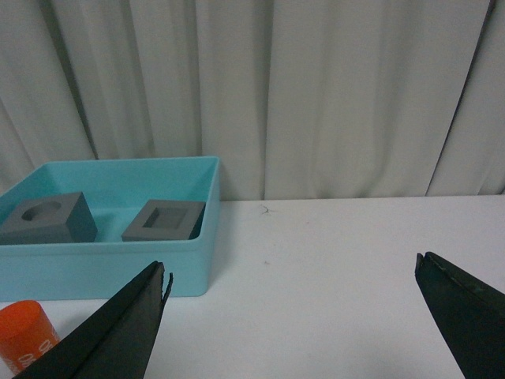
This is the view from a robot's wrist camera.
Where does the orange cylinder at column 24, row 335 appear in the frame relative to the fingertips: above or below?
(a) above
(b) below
b

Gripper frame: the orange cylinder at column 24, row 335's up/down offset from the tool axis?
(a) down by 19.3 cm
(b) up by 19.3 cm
a

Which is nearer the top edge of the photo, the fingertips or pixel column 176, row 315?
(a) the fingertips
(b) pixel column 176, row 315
a

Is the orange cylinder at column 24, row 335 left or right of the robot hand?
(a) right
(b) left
b

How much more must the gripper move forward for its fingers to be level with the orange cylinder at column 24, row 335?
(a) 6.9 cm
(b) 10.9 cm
b

